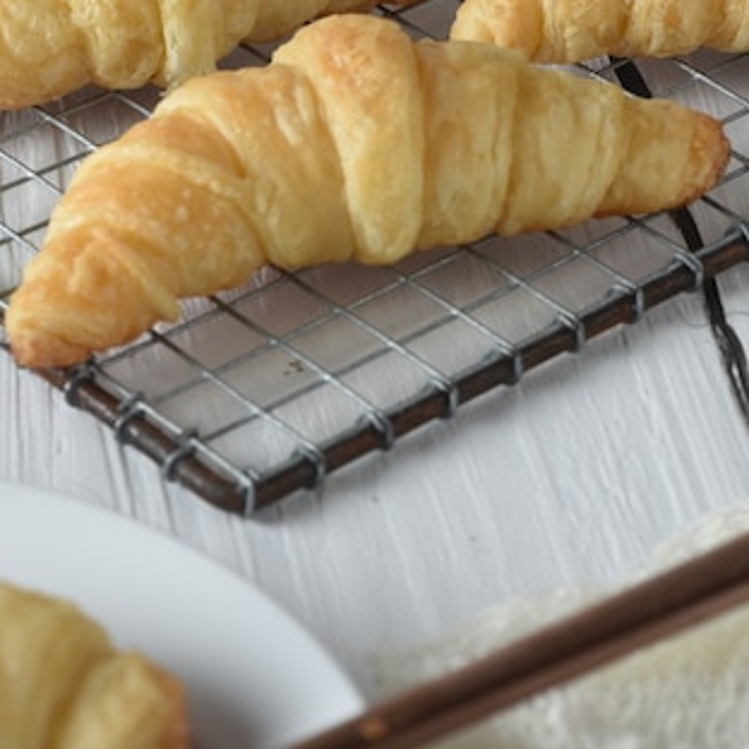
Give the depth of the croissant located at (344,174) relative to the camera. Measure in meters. Its depth is about 0.626 m.
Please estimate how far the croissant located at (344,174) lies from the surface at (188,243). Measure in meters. About 0.033 m apart.
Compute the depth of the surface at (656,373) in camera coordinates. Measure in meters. 0.637 m.
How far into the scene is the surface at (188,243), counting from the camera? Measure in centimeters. Depth: 61.7 cm.
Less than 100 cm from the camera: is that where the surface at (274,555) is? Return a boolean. True
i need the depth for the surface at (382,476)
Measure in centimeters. Maybe 61.5 cm.
